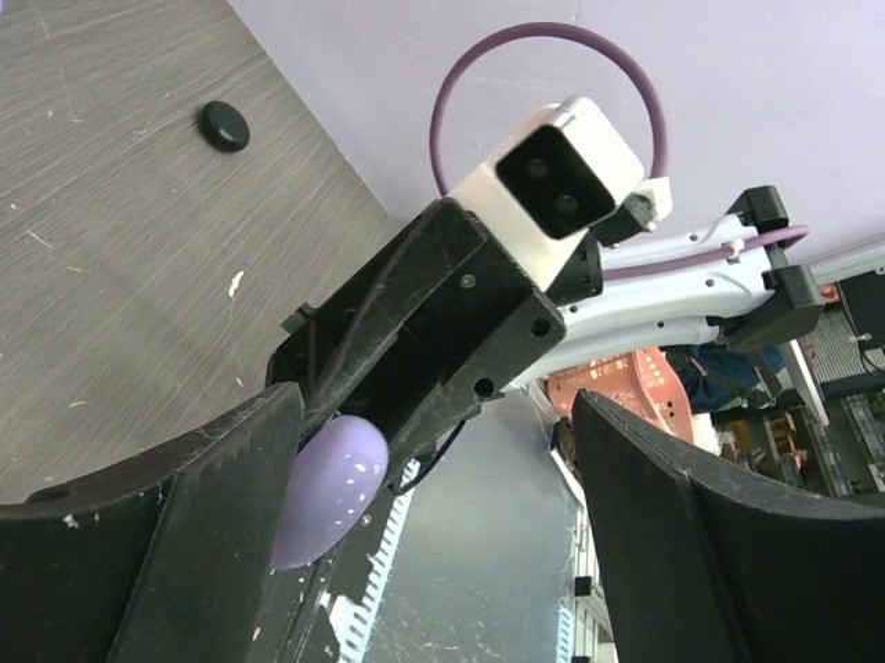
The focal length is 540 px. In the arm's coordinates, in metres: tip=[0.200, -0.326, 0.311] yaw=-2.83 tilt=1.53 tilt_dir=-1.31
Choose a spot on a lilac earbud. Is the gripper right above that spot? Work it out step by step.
Lilac earbud: pixel (339, 470)
Going straight down, the gripper lands at: (363, 422)
Offset right in the picture ≈ -0.009 m
Offset up in the picture ≈ -0.017 m
Picture right, in the arm's axes = (cos(yaw), sin(yaw)) = (cos(-2.83), sin(-2.83)) = (-0.952, -0.307)
Picture up, in the arm's axes = (-sin(yaw), cos(yaw)) = (0.307, -0.952)
Move = offset right × picture right + offset up × picture up = -0.009 × (-0.952, -0.307) + (-0.017) × (0.307, -0.952) = (0.003, 0.019) m
Target = tip + move = (0.200, -0.326) + (0.003, 0.019) = (0.203, -0.307) m
Distance to move = √(0.003² + 0.019²) = 0.019 m
Lined up (within 0.02 m)? 0.019 < 0.02, so yes
